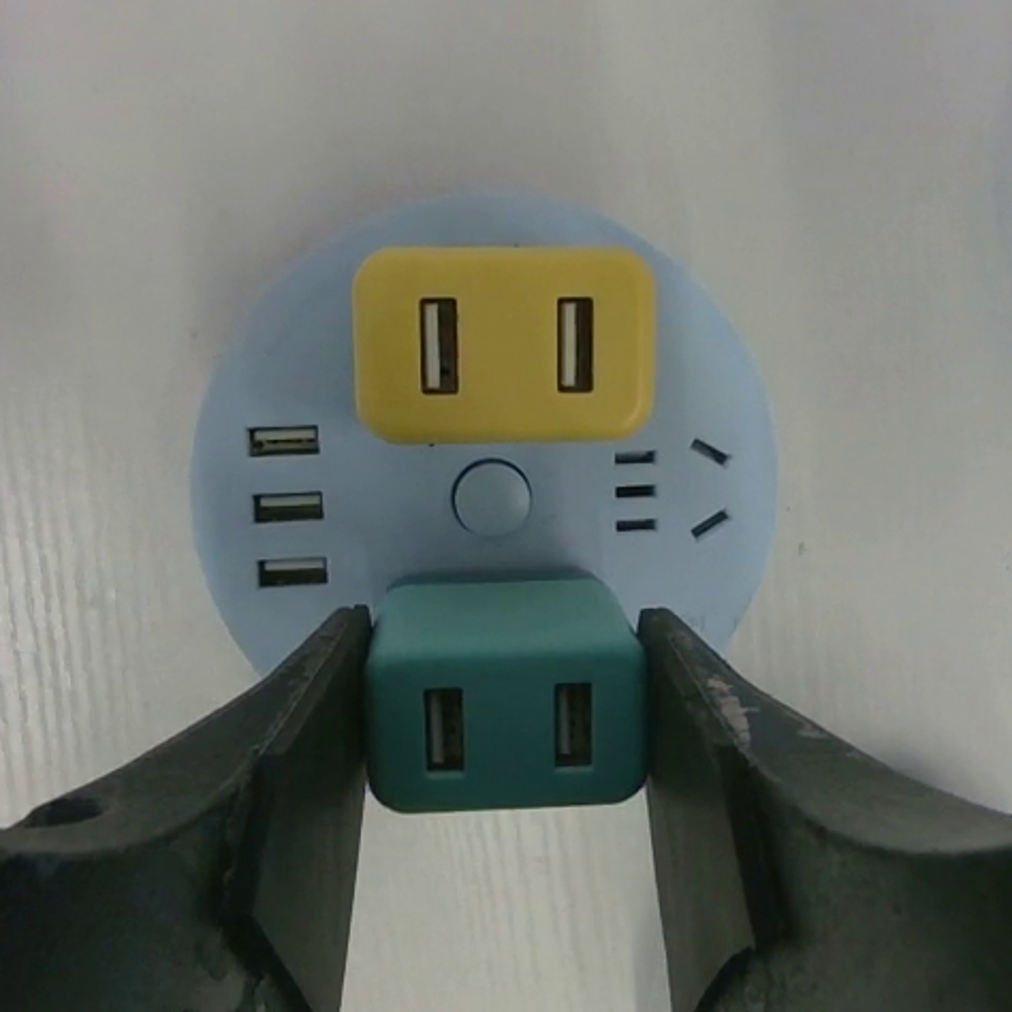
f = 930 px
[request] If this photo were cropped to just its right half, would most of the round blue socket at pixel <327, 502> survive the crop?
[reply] No.
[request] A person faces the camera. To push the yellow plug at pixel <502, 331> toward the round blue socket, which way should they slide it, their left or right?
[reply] Right.
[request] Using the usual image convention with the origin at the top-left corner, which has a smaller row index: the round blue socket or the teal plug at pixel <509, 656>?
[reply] The round blue socket.
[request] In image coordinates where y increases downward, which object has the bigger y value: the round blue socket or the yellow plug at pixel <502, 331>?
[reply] The round blue socket.
